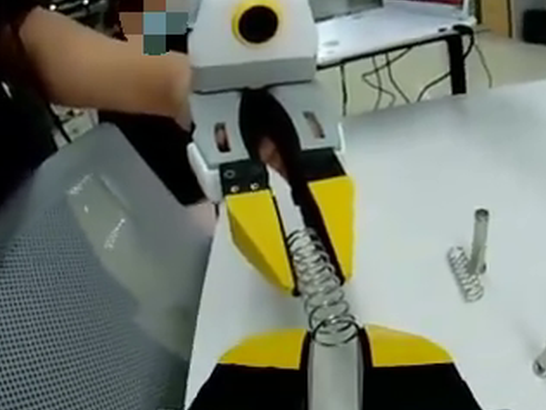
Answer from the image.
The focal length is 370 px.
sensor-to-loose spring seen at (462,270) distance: 0.268 meters
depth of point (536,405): 0.156 meters
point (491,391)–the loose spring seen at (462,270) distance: 0.113 meters
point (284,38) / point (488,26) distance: 5.373 meters
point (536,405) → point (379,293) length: 0.154 meters
